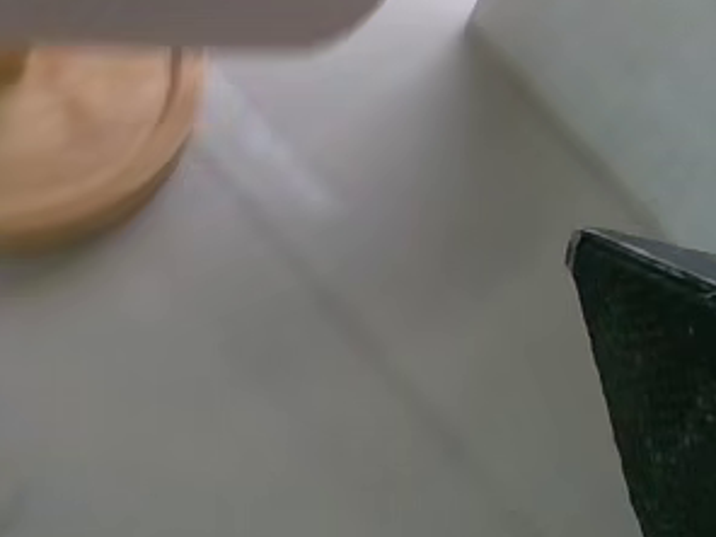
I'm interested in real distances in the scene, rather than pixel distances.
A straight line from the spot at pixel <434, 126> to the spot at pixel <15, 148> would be 12.8 centimetres long.
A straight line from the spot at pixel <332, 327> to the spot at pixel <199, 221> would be 4.5 centimetres long.
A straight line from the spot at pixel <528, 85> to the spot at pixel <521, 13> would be 2.4 centimetres long.
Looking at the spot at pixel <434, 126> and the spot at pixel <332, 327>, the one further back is the spot at pixel <434, 126>.
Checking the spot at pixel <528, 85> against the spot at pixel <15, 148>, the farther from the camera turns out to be the spot at pixel <528, 85>.
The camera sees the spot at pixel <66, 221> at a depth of 23.5 centimetres.
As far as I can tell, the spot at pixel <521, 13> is 31.0 centimetres from the camera.
